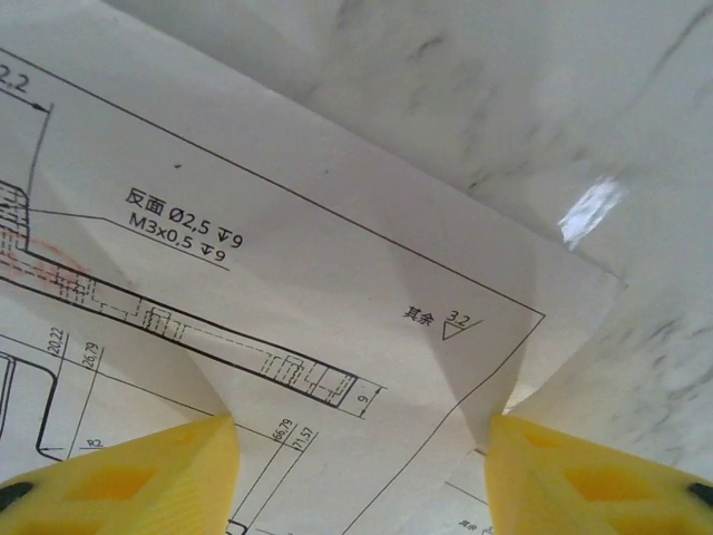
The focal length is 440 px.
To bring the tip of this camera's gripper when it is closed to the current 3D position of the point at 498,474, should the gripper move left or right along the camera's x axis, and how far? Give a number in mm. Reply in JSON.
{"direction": "right", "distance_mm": 26}

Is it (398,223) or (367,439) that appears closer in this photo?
(398,223)

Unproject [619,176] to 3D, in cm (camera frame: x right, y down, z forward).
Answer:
(4.0, -1.4, 6.6)

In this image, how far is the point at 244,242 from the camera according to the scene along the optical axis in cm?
7.5

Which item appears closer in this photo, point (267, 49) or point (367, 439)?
point (267, 49)

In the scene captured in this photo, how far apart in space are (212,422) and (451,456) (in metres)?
0.05

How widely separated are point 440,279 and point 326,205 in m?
0.02

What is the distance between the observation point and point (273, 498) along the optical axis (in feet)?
0.34

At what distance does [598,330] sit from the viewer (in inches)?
3.16

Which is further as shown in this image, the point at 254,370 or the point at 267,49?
the point at 254,370

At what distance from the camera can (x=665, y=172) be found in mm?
66

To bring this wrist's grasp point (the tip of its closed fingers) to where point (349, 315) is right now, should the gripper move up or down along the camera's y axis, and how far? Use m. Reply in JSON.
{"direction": "up", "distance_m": 0.028}

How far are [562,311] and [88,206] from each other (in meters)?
0.08

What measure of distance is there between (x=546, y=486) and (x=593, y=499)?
0.049 ft

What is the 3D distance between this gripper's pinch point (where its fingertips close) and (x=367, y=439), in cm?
0.2

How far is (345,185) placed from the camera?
69 mm

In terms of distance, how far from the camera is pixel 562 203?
6.8cm

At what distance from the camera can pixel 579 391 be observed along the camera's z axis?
8.7 centimetres

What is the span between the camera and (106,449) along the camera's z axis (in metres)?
0.07

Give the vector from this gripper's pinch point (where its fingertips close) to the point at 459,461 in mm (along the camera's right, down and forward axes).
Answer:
(22, 6, 4)

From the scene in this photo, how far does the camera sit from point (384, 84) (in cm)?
6.1

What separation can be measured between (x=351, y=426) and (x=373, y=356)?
0.02 metres

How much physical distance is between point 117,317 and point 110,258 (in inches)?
0.50

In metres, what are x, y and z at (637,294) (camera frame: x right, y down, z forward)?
(0.049, 0.004, 0.075)

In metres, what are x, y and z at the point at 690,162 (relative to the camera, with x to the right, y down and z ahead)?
(0.050, -0.016, 0.065)
